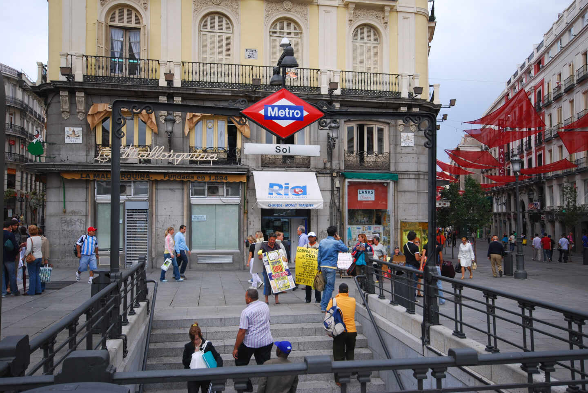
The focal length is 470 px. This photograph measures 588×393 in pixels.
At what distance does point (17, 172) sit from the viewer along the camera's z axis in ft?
198

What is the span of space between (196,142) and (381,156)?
27.9 ft

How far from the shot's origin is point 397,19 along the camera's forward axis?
22.8 metres

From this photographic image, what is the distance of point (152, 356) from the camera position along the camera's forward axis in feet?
29.5

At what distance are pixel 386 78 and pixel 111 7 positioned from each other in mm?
12602

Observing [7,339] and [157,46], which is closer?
[7,339]

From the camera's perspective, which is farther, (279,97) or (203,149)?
(203,149)

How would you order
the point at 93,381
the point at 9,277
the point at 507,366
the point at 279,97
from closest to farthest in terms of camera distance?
the point at 93,381 → the point at 507,366 → the point at 279,97 → the point at 9,277

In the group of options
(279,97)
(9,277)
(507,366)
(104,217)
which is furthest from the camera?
(104,217)

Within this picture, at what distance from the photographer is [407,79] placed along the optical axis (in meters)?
22.2

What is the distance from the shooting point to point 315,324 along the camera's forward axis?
10.5 meters

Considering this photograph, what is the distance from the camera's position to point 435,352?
7383 millimetres

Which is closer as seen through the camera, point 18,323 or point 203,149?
point 18,323

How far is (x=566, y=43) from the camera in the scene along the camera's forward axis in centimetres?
4244

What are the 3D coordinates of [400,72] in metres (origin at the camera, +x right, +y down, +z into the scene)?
(5.08, -5.94, 22.61)

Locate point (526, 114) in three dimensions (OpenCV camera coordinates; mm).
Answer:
(10356, -3653, 21125)

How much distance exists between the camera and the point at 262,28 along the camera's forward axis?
2153 centimetres

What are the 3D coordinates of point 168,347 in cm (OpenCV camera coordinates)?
(-241, 291, 907)

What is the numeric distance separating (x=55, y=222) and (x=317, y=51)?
13482 millimetres

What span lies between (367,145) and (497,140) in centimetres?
651

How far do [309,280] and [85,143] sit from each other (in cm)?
1247

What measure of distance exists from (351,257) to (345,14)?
13.8 metres

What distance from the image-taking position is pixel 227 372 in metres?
3.03
